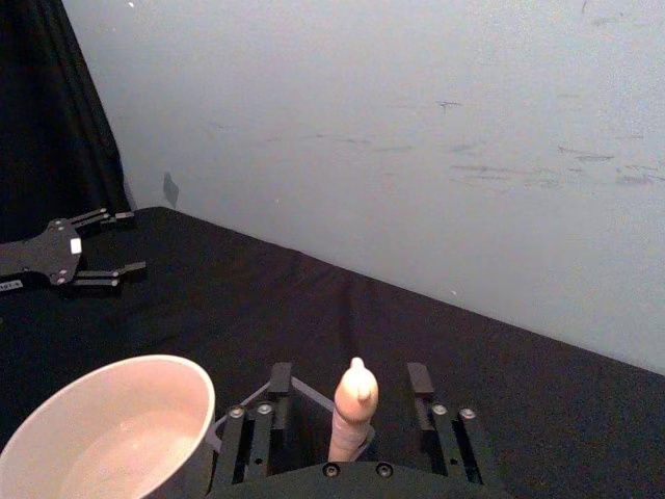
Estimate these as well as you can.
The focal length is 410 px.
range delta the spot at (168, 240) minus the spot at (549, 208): 36 centimeters.
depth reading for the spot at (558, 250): 37 centimeters.
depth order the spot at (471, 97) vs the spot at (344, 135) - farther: The spot at (344, 135).
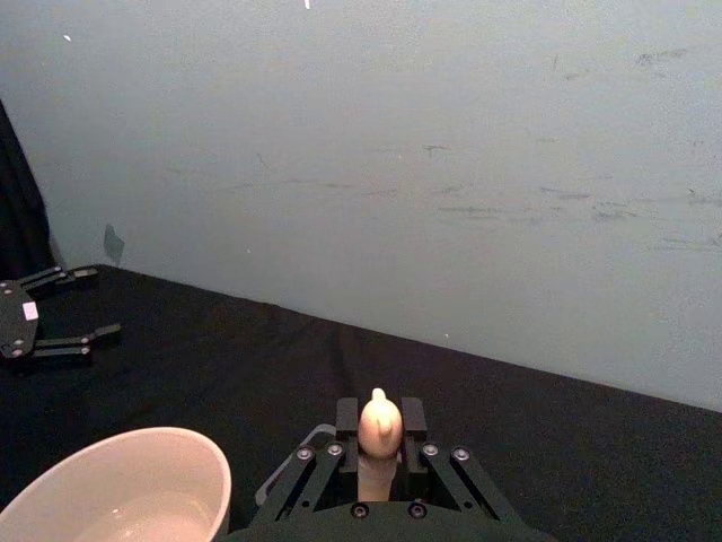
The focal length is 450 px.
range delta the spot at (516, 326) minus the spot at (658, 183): 11 centimeters.
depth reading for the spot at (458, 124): 41 centimeters.
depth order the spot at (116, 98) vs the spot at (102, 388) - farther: The spot at (116, 98).
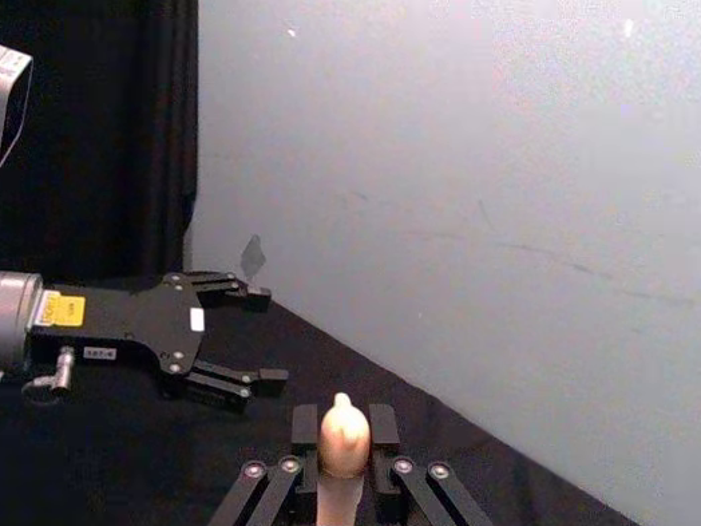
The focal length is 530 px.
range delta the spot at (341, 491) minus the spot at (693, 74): -22 centimeters.
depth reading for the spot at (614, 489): 43 centimeters.
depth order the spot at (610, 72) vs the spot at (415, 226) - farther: The spot at (415, 226).
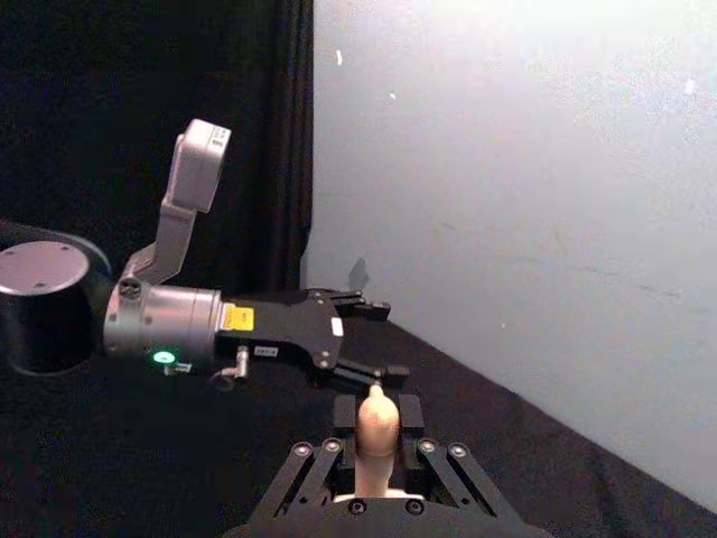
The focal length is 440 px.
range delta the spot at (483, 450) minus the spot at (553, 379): -8 centimeters.
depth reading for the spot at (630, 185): 43 centimeters.
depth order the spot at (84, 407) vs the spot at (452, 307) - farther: The spot at (452, 307).
